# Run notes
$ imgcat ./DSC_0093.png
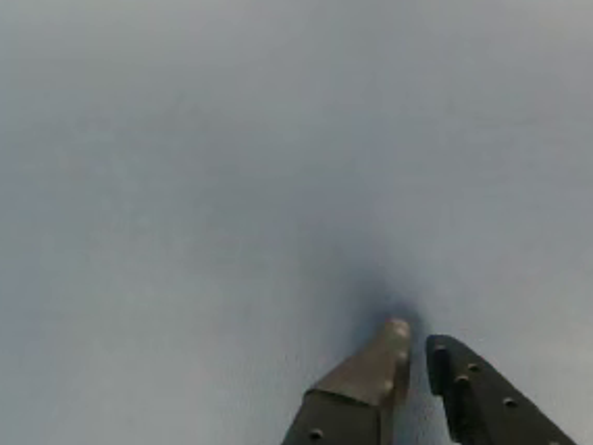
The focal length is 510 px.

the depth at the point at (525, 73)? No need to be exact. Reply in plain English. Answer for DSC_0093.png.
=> 134 mm, roughly.
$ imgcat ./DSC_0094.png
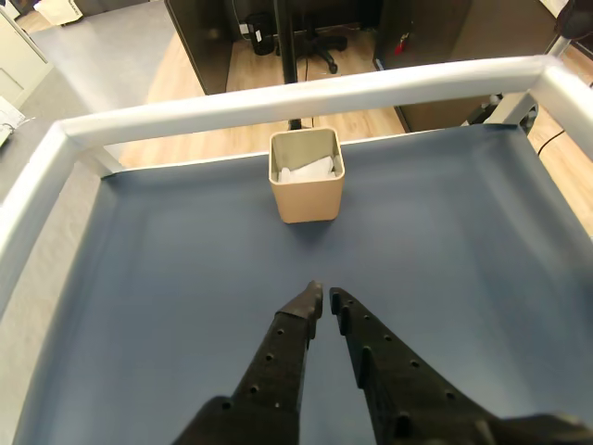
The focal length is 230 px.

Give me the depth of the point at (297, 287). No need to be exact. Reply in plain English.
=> Somewhere near 273 mm.
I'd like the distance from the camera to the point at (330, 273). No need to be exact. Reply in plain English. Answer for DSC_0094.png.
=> Close to 277 mm.
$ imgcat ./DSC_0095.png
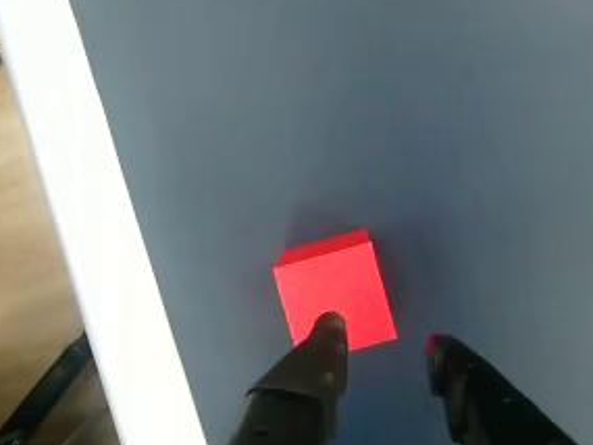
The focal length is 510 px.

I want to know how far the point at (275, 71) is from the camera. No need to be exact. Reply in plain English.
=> The point at (275, 71) sits about 207 mm away.
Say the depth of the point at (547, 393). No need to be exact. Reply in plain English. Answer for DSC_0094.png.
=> Looks like 209 mm.
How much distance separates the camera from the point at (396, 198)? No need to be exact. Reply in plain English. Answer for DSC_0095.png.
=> Around 211 mm.
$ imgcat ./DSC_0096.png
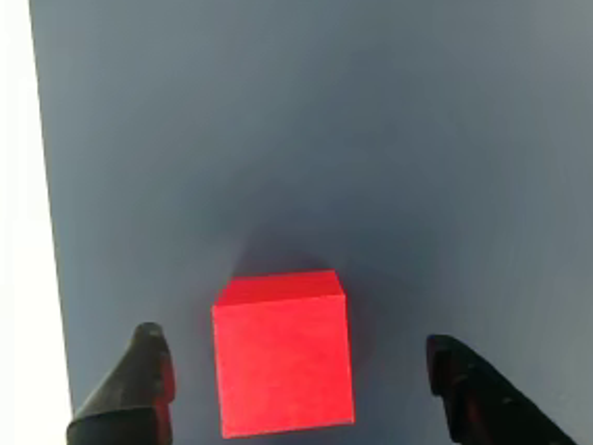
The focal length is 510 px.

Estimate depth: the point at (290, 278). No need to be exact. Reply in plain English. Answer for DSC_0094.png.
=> About 279 mm from the camera.
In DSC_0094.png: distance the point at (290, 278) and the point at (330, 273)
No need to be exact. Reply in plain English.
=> About 49 mm.
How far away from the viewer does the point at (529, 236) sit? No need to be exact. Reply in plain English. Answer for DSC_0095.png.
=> Close to 211 mm.
